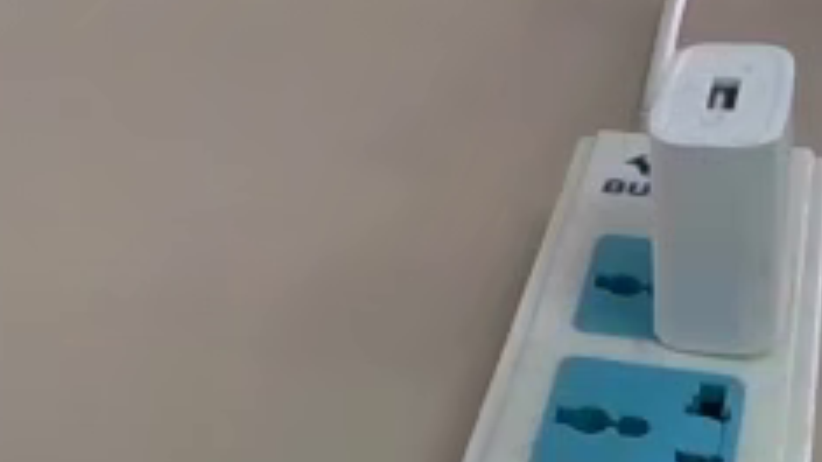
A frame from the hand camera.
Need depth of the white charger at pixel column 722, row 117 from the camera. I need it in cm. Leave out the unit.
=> 24
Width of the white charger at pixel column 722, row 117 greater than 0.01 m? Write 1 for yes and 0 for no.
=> 1
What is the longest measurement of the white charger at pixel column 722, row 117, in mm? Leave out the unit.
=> 58
